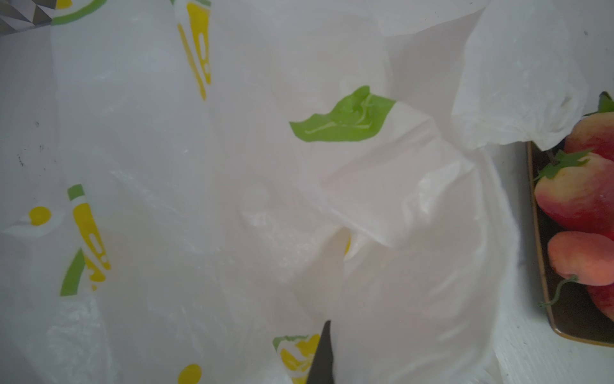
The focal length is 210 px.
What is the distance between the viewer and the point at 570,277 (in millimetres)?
178

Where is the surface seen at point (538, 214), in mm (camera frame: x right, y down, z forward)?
(207, 9, 206)

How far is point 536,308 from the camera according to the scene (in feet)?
0.651

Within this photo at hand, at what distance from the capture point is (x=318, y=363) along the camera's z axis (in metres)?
0.067

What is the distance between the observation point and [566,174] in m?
0.181

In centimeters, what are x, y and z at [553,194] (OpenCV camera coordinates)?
(20.4, -0.9, 19.0)

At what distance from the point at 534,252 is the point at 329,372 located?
255mm

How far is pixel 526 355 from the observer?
7.42 inches

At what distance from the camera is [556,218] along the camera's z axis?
0.196 metres

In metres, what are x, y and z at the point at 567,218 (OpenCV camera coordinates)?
(0.216, 0.011, 0.189)

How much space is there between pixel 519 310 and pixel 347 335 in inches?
8.48

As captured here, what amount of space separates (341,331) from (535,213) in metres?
0.238

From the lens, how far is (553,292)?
0.190 m

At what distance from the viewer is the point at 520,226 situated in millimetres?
217

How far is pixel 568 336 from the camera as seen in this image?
17.9 centimetres
